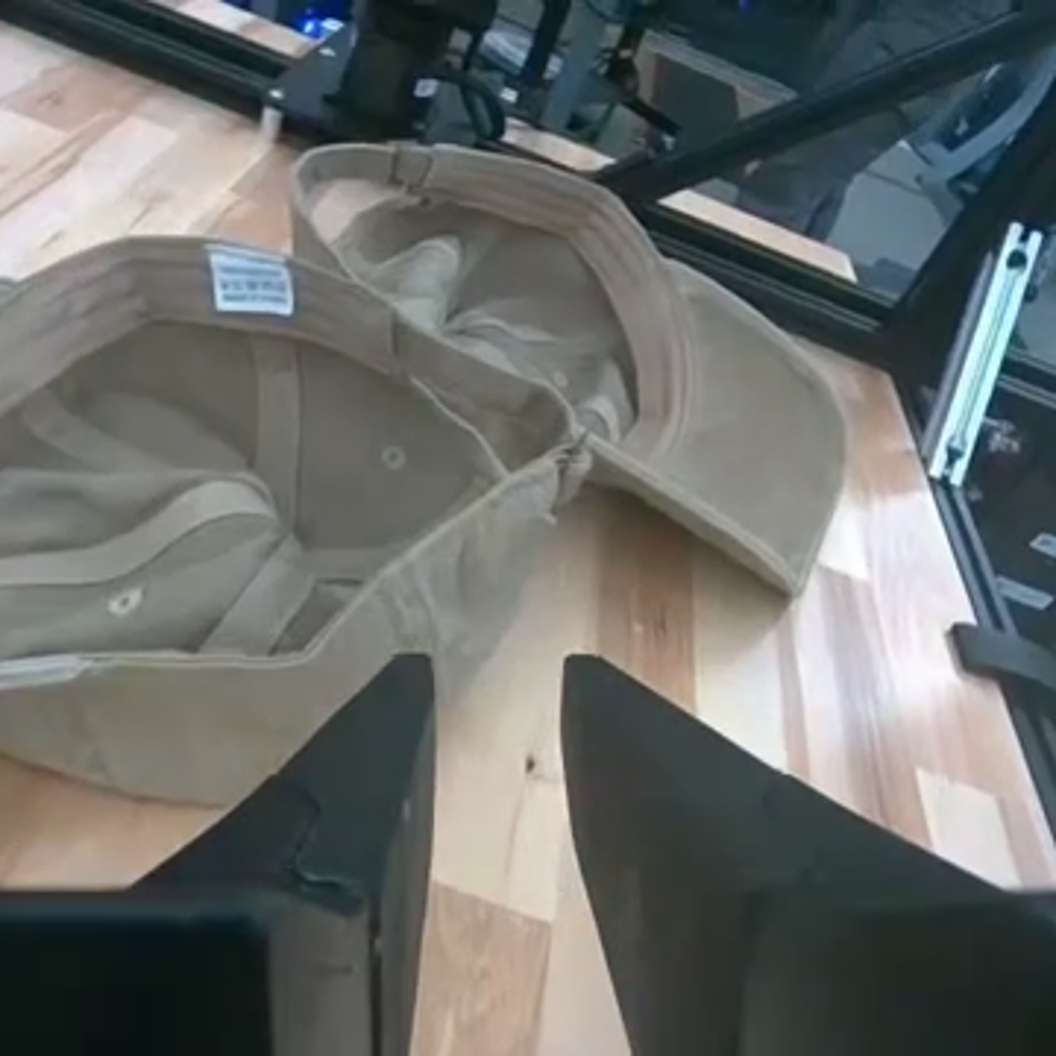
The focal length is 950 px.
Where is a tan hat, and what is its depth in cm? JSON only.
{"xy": [511, 259], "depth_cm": 47.9}
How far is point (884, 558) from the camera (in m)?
0.439
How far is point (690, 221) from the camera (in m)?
0.624
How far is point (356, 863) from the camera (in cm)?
6.1
